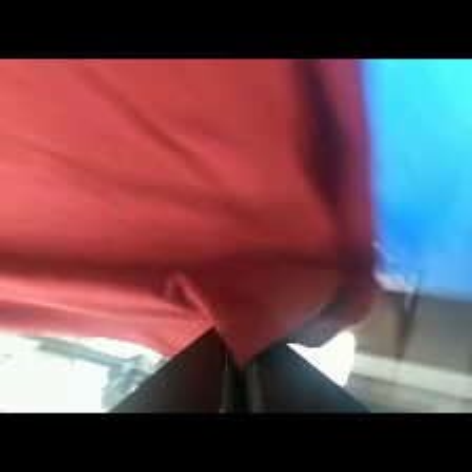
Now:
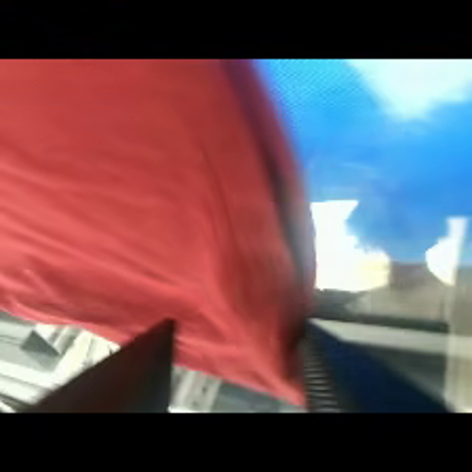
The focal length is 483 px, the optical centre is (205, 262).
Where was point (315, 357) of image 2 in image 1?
on the gripper
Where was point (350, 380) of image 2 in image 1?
on the gripper
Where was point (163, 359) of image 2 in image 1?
on the gripper
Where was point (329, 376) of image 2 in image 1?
on the gripper
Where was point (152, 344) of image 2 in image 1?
on the gripper
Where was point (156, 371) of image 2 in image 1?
on the gripper
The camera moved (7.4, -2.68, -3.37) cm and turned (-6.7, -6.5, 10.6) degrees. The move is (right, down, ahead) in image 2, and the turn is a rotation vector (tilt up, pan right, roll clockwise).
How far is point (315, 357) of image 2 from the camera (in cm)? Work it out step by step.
Same point in image 1: it moves with the camera, so can't triangulate
Estimated depth ≈ 14.2 cm
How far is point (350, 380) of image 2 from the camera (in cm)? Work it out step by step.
Same point in image 1: it moves with the camera, so can't triangulate
Estimated depth ≈ 11.7 cm
